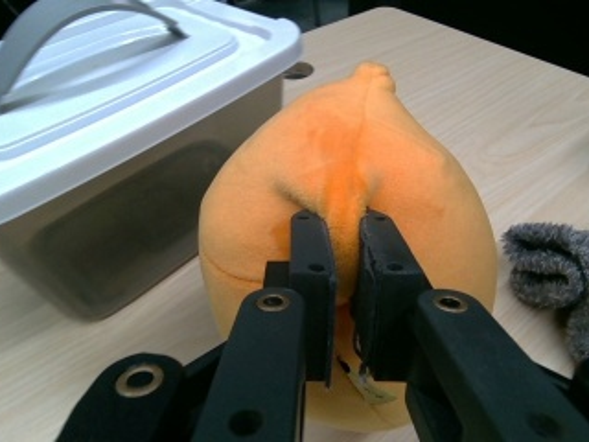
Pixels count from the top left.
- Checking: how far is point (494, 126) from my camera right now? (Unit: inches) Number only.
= 16.1
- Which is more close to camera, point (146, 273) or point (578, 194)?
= point (146, 273)
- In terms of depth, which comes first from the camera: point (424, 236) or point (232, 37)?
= point (424, 236)
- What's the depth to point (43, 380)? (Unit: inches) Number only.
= 9.8
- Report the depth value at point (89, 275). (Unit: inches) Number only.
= 9.6
